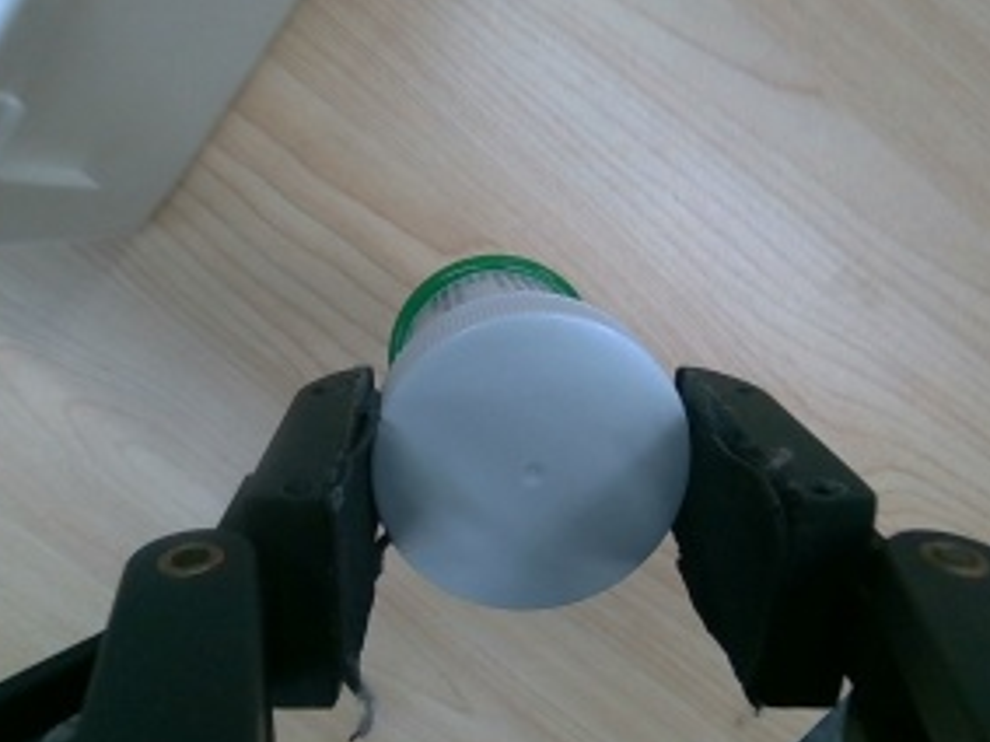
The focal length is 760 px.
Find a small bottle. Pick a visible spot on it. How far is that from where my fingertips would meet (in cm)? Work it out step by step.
Where the fingertips would meet: pixel (524, 432), depth ≈ 11.2 cm
Small bottle: pixel (533, 446), depth ≈ 8.8 cm
Ahead = object depth − fingertip depth = 8.8 − 11.2 = -2.4 cm
Right of the fingertips ≈ -0.1 cm
Down from the fingertips ≈ 0.0 cm
Distance = √(ahead² + right² + down²) = √((-2.4)² + (-0.1)² + 0.0²) = 2.4 cm
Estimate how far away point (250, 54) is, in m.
0.21
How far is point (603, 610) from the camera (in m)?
0.26
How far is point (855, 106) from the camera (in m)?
0.23
